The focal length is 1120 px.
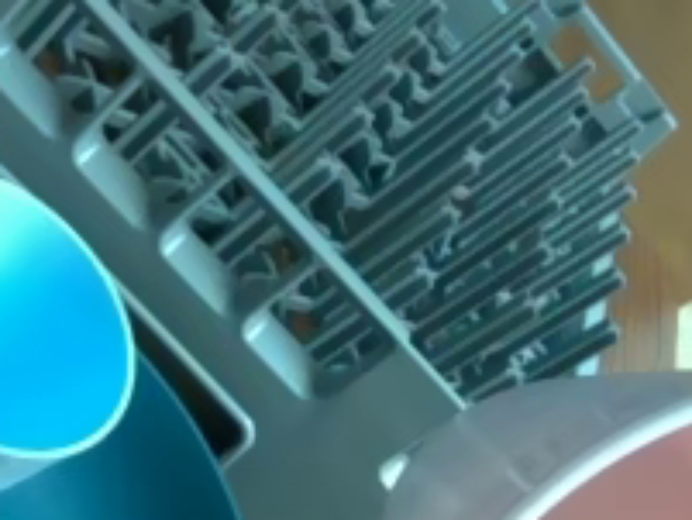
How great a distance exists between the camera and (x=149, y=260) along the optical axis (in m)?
0.368

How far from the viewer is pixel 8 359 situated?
29.7cm

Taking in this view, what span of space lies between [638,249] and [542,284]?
0.346 m

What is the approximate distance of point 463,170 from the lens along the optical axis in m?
0.493

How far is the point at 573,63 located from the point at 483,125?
259mm

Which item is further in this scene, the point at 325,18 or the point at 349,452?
the point at 325,18

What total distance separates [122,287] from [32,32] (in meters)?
0.085

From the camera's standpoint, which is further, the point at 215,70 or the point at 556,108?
the point at 556,108

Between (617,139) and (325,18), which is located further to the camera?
(617,139)

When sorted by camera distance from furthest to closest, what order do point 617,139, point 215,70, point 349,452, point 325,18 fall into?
point 617,139 → point 325,18 → point 215,70 → point 349,452

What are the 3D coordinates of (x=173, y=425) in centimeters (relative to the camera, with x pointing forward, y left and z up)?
(33.9, 5.3, -5.1)

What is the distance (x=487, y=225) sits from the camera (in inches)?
24.44

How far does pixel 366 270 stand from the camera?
487 millimetres

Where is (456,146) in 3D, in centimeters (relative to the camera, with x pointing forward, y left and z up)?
(54.9, -5.3, 5.4)

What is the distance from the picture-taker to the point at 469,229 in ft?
2.056

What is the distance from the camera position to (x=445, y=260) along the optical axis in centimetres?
60.2

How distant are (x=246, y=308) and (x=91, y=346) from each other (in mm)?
92

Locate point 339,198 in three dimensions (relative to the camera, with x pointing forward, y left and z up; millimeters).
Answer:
(558, 3, 30)

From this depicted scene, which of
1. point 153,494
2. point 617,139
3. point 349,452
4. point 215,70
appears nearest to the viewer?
point 153,494

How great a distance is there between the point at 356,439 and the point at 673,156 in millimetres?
603

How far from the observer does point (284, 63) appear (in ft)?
1.901

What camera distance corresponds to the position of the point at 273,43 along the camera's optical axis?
0.590 meters

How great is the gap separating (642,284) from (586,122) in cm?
17.4
